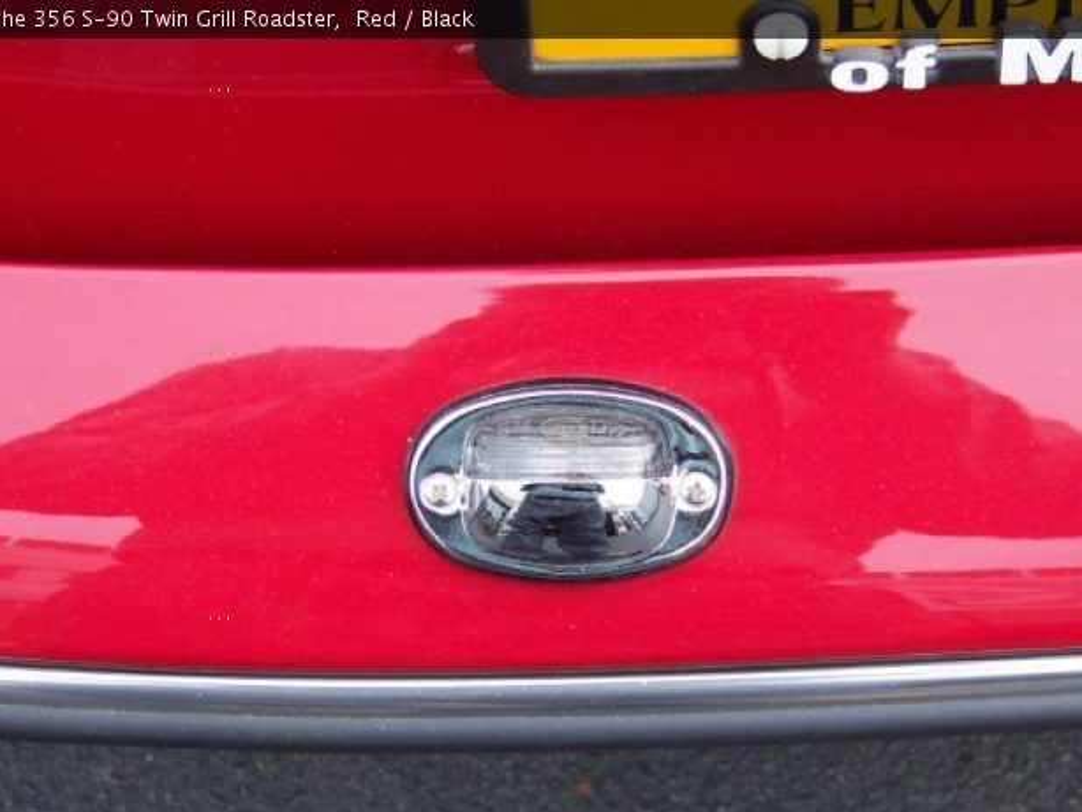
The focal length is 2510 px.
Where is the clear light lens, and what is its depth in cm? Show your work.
Position in the image: (564, 446)
Edge pixels: (464, 444), (668, 446)
Size in the image = √((668 − 464)² + (446 − 444)²) = 204 px
Physical size ≈ 5.1 cm
Depth = focal length × physical size / size in the image = 2510 × 5.1 / 204 = 62.8 cm
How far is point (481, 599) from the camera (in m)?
0.63
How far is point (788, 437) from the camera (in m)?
0.62
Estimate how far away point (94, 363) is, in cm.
62.0
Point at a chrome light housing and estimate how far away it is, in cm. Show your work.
Position in the image: (568, 481)
Edge pixels: (409, 481), (730, 481)
Size in the image = 730 − 409 = 321 px
Physical size ≈ 8.0 cm
Depth = focal length × physical size / size in the image = 2510 × 8.0 / 321 = 62.6 cm
